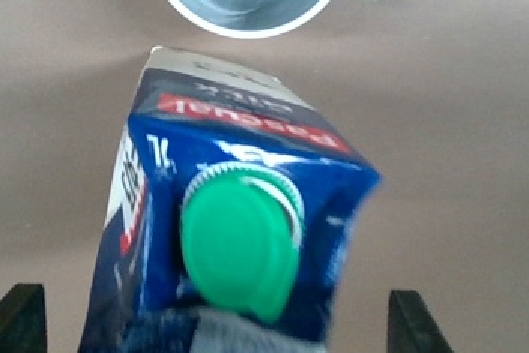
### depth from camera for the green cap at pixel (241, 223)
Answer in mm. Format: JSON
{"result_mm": 136}

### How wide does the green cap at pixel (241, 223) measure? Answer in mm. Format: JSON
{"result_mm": 29}

